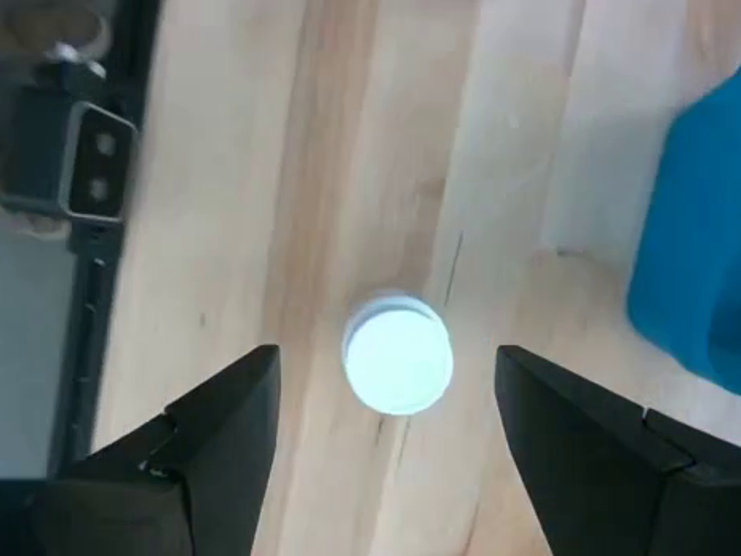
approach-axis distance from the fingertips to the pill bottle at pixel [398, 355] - 0.059 m
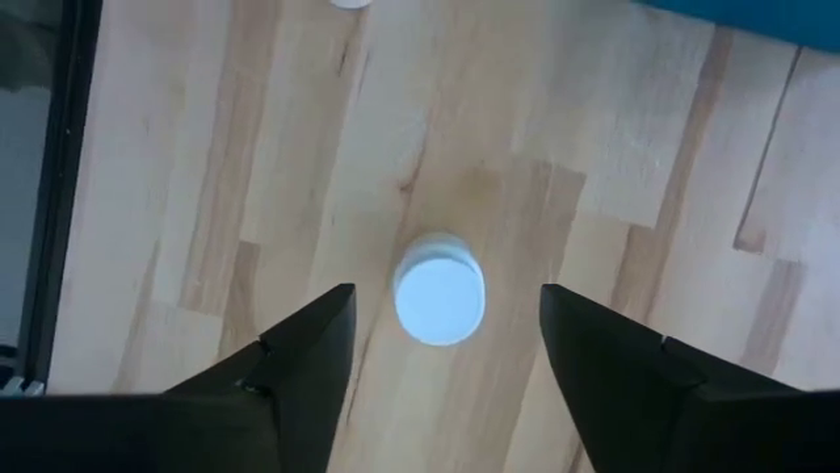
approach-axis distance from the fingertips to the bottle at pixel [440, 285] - 0.054 m
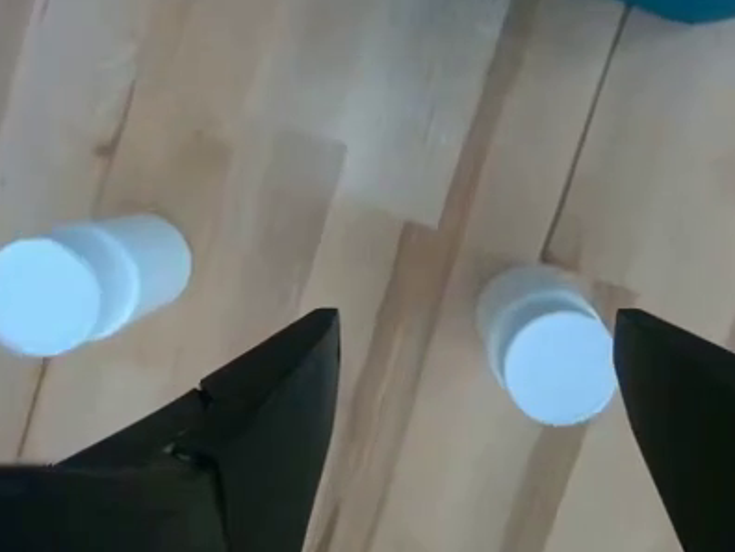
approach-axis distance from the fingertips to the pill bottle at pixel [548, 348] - 0.064 m
